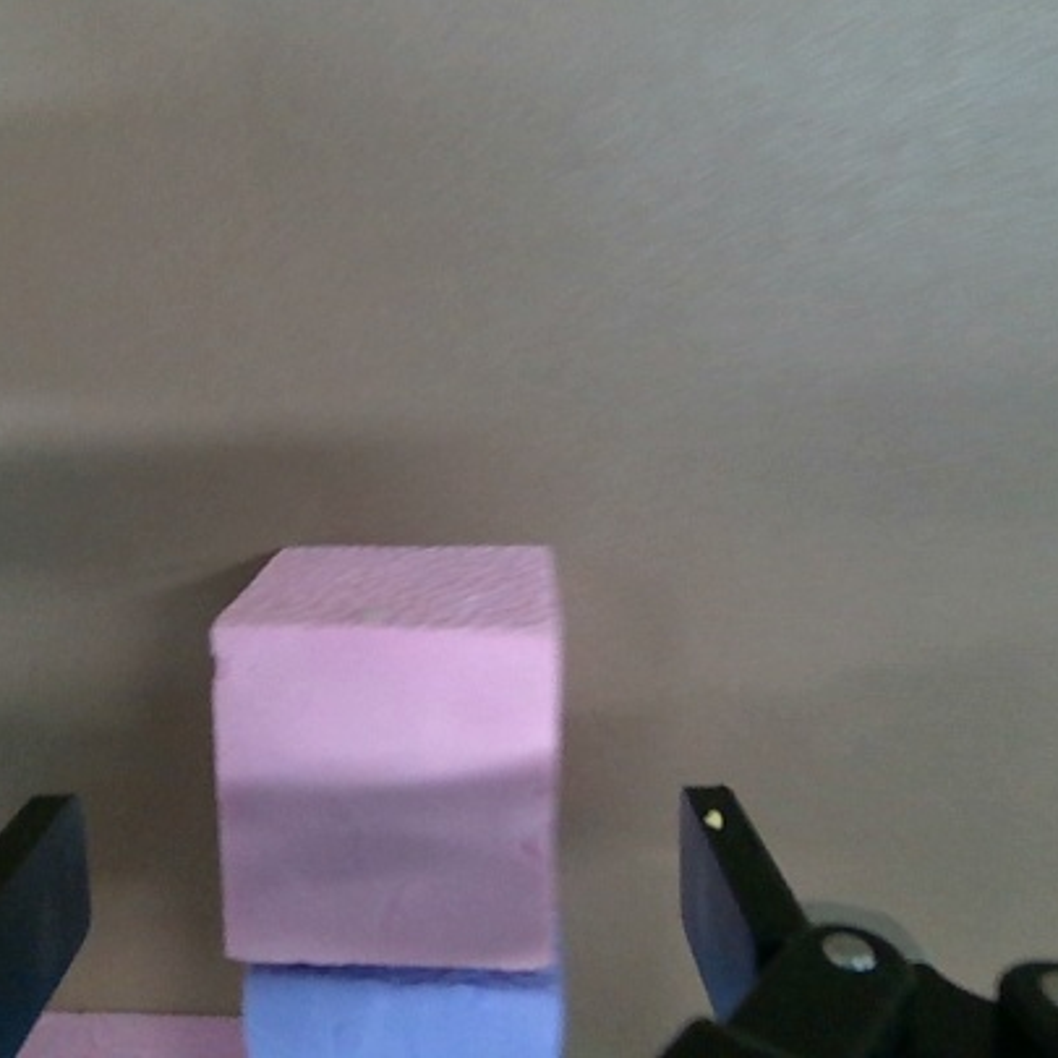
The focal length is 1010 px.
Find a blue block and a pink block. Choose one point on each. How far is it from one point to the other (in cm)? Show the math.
Blue block: pixel (304, 1012), depth ≈ 16.9 cm
Pink block: pixel (385, 677), depth ≈ 15.9 cm
Difference across the image ≈ 6.1 cm
Depth difference = 16.9 - 15.9 = 1.0 cm
Total distance = sqrt(difference across the image^2 + depth difference^2) = sqrt(6.1^2 + 1.0^2) = 6.2 cm
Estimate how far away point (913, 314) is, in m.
0.21
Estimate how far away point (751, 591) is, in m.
0.22
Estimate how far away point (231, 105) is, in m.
0.21
